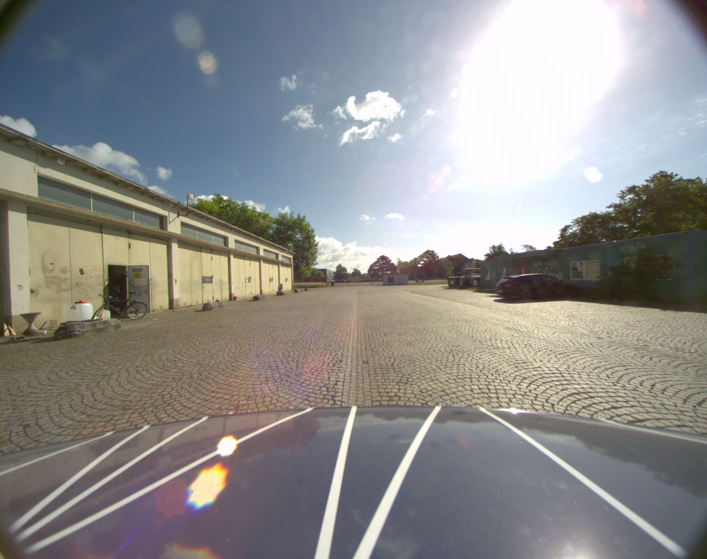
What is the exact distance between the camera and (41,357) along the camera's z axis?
5.39 meters

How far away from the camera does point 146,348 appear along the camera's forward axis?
606cm

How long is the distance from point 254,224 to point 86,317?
103 ft

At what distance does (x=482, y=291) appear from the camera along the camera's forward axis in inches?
879

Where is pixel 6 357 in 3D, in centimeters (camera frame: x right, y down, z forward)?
(-754, 163, 537)

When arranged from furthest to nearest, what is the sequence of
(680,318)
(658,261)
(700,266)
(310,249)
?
(310,249)
(658,261)
(700,266)
(680,318)

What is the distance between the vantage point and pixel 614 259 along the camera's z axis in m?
13.1

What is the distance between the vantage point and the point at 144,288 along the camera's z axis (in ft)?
34.5

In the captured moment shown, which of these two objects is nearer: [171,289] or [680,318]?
[680,318]

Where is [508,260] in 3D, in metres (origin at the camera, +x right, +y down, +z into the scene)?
(13.37, -1.92, 21.66)

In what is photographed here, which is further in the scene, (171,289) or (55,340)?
(171,289)

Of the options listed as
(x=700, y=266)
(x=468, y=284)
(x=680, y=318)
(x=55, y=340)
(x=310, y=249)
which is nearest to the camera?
(x=55, y=340)

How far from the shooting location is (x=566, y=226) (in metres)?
38.1

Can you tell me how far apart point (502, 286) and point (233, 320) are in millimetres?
14548

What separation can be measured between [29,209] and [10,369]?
5.47 metres

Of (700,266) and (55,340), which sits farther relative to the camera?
(700,266)

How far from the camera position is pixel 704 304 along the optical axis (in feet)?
33.0

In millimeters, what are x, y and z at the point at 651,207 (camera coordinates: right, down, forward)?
(38946, -9857, 32631)

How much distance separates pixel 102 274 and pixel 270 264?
18.3 meters

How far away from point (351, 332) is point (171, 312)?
10441mm

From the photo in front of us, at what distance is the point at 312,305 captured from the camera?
15.5m

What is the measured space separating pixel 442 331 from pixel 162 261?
13.4m

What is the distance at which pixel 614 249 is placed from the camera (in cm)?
1306
